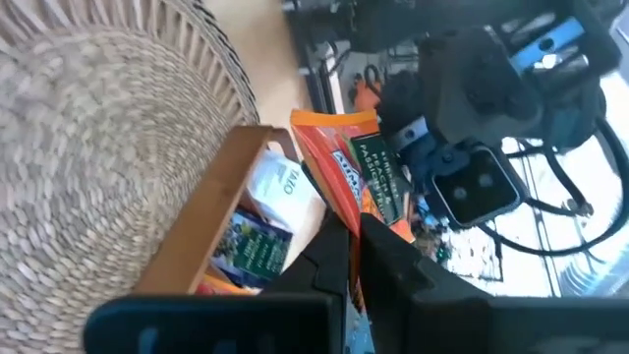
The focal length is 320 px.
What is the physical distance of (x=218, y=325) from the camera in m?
0.035

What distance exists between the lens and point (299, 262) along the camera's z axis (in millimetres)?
69

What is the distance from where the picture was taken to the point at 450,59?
18.3 centimetres

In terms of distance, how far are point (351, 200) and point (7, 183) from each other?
0.186m

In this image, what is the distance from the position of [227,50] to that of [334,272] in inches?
12.99

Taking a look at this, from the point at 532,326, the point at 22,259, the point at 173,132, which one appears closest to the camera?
the point at 532,326

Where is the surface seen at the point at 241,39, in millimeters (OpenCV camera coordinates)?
(-86, -161, 369)

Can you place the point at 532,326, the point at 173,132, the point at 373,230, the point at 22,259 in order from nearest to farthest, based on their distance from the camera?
the point at 532,326, the point at 373,230, the point at 22,259, the point at 173,132

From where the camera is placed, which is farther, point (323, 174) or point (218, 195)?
point (218, 195)

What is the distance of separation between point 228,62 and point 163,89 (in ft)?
0.333

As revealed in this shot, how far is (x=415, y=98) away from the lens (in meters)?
0.203

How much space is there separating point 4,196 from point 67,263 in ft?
0.180

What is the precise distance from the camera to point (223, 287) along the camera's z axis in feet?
0.879

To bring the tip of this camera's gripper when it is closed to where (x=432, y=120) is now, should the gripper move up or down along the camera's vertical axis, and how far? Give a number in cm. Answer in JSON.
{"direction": "up", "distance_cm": 5.3}

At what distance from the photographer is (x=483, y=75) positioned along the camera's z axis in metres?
0.177

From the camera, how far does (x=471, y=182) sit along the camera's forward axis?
8.71 inches

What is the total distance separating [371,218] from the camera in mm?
95

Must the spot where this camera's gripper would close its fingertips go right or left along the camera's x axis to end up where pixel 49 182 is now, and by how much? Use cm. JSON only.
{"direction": "left", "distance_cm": 16.6}

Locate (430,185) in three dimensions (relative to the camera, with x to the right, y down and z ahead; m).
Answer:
(0.083, 0.005, 0.228)

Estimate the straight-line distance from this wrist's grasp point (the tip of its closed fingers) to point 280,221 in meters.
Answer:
0.231

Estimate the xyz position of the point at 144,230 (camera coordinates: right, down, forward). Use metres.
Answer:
(-0.136, 0.042, 0.253)

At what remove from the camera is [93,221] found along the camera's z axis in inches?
8.35

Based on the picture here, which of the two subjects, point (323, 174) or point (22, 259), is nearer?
point (323, 174)

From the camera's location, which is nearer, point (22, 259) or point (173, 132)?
point (22, 259)

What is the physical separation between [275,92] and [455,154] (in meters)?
0.312

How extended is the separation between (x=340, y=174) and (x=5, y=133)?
0.595 feet

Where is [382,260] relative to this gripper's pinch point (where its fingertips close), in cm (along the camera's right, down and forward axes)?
(0.5, 0.0, -3.8)
